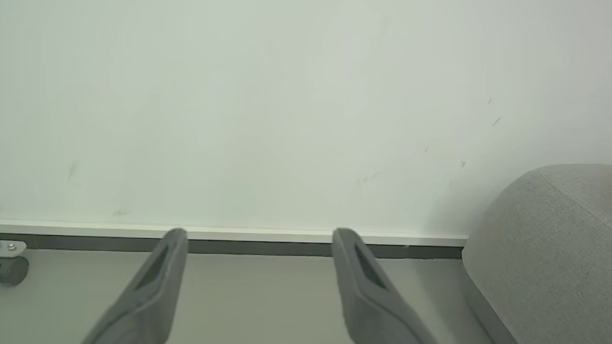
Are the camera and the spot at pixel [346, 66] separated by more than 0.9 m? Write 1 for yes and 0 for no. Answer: 0
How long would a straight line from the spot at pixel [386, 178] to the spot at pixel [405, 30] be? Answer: Estimated: 0.271 m.
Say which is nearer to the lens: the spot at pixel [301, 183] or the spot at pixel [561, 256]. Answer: The spot at pixel [561, 256] is the nearer one.
